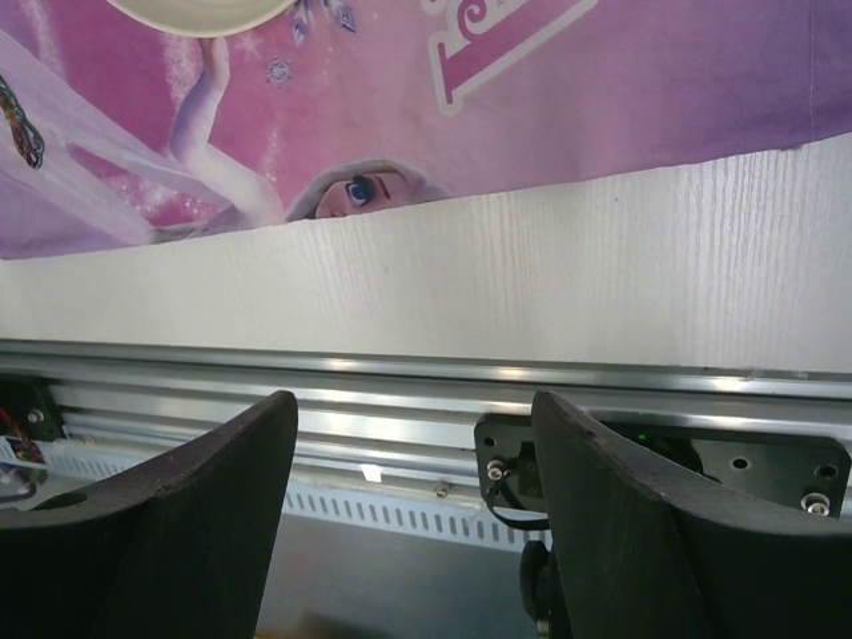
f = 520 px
The plate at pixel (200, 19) lies to the gripper's left.
